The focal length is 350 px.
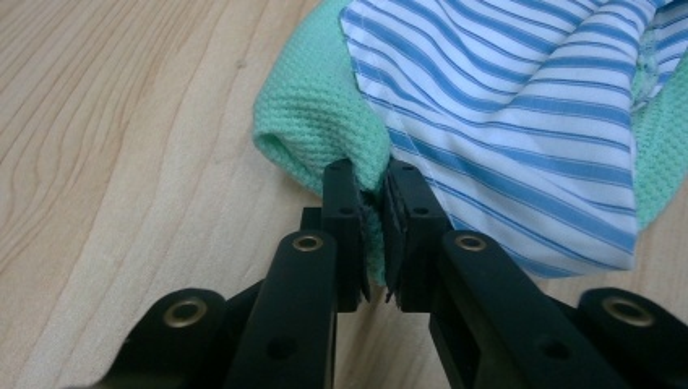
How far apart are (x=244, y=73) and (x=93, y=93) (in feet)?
0.18

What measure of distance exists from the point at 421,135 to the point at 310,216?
43mm

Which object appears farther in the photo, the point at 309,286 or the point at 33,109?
the point at 33,109

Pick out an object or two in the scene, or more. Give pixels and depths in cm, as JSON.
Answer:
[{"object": "striped cloth", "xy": [518, 104], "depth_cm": 11.2}, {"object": "green cloth", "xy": [325, 122], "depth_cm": 9.6}]

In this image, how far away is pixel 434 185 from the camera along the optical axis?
0.10 m

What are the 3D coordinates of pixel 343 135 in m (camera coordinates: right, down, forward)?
(0.000, -0.016, 0.096)

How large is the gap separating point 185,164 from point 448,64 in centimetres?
9.6

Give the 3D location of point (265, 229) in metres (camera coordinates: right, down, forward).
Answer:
(-0.024, 0.011, 0.111)

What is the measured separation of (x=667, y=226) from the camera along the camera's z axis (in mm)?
113

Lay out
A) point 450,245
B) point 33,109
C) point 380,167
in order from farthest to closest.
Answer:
1. point 33,109
2. point 380,167
3. point 450,245

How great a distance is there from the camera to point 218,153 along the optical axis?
12.0cm

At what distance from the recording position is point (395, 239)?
0.08m

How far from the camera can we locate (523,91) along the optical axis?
11.6 centimetres

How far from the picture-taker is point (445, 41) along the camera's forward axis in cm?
12.2

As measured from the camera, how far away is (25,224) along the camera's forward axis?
0.363 feet

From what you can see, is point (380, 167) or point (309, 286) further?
point (380, 167)

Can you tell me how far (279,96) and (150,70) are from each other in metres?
0.07

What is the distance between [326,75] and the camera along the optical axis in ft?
0.32
